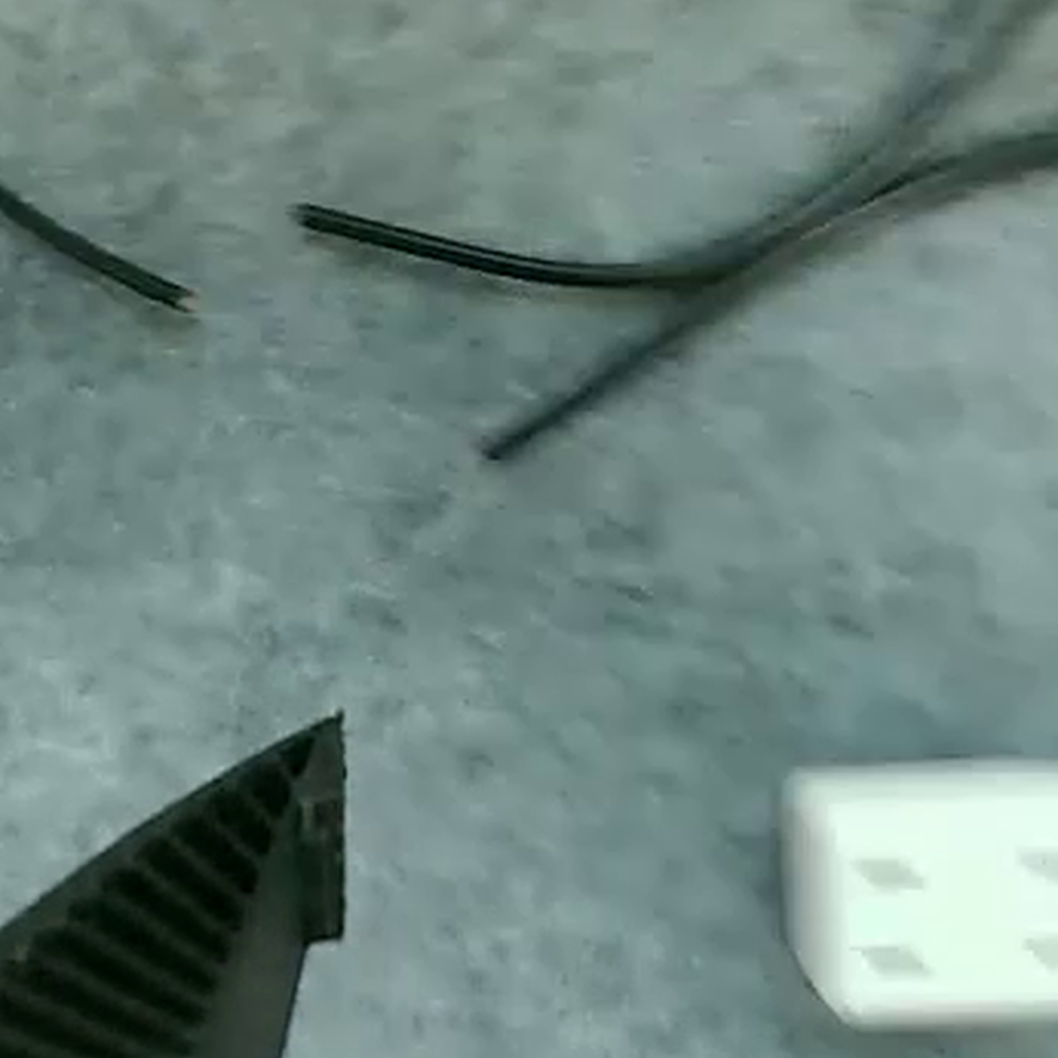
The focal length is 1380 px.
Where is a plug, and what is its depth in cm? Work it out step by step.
Position in the image: (964, 893)
Edges: (1002, 760), (1014, 1021)
Size in pixels = √((1014 - 1002)² + (1021 - 760)²) = 261 px
Physical size ≈ 3.5 cm
Depth = focal length · physical size / size in pixels = 1380 · 3.5 / 261 = 18.5 cm
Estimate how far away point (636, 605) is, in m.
0.209
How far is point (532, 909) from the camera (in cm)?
21.1
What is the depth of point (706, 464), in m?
0.207
